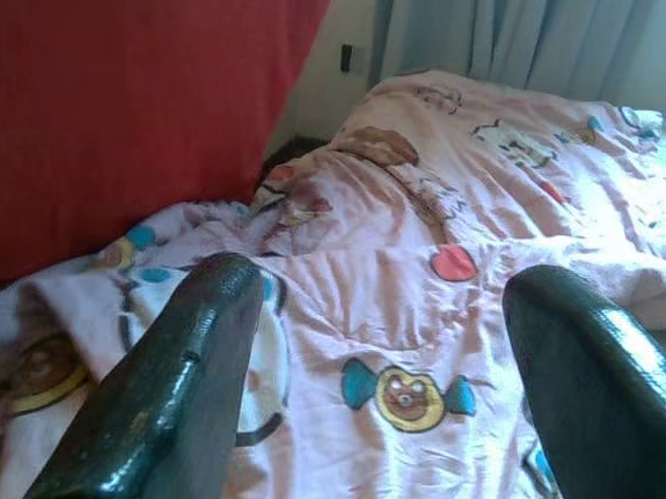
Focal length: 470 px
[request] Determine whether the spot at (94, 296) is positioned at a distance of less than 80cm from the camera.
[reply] yes
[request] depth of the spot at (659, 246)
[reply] roughly 74.4cm
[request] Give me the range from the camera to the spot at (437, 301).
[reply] roughly 56.0cm
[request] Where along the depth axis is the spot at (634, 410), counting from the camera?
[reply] roughly 5.9cm
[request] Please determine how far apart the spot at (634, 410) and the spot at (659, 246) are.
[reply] roughly 84.8cm
